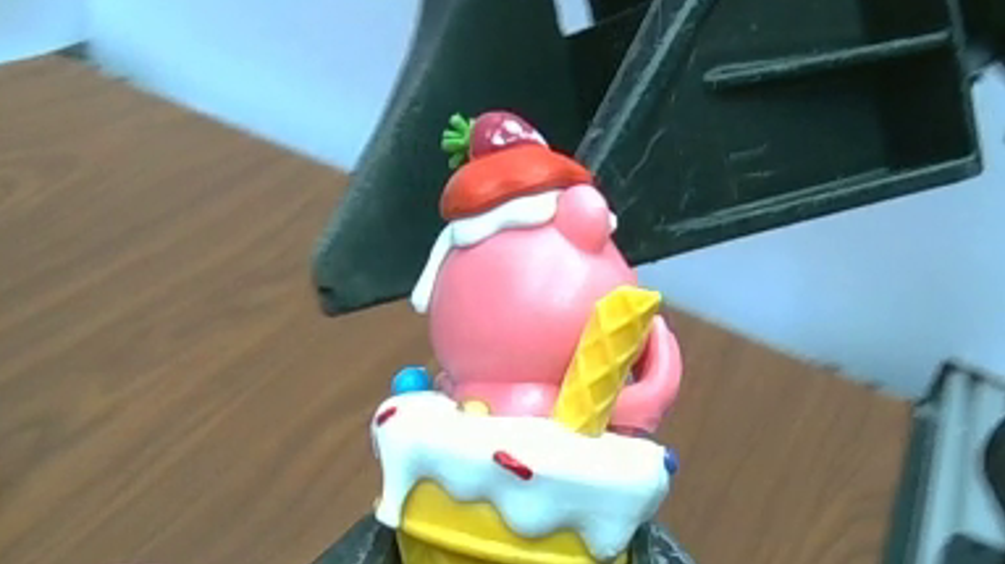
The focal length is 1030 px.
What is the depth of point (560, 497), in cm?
12.0
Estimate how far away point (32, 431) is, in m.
0.45
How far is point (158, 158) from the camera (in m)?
0.69
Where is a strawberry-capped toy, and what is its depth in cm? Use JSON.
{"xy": [520, 460], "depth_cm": 11.8}
